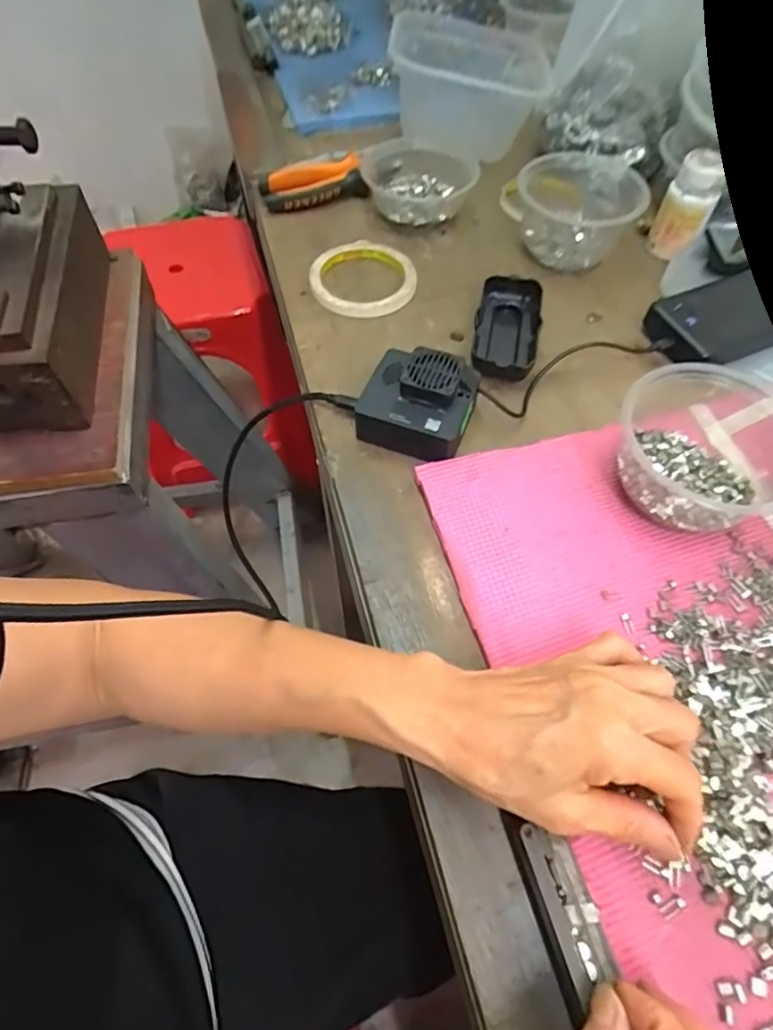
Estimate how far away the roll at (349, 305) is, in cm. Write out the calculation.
Edges: (308, 279), (417, 279)
Physical span ≈ 10.0 cm
Span in the image = 417 − 308 = 109 px
Focal length ≈ 560 px
Depth = focal length × physical span / span in the image = 560 × 10.0 / 109 = 51.4 cm
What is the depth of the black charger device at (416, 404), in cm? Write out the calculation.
Edges: (365, 386), (469, 420)
Physical span ≈ 8.2 cm
Span in the image = √((469 − 365)² + (420 − 386)²) = 109 px
Depth = focal length × physical span / span in the image = 560 × 8.2 / 109 = 42.1 cm
